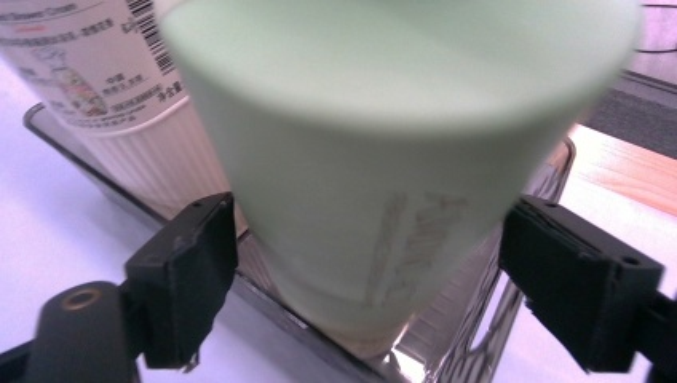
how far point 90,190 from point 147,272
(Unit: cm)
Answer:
roughly 24.4 cm
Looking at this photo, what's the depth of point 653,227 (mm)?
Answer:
roughly 236 mm
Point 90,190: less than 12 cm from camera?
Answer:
nope
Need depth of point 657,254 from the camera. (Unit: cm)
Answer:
roughly 22.5 cm
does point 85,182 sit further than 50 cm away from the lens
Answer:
nope
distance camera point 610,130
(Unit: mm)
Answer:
roughly 1136 mm
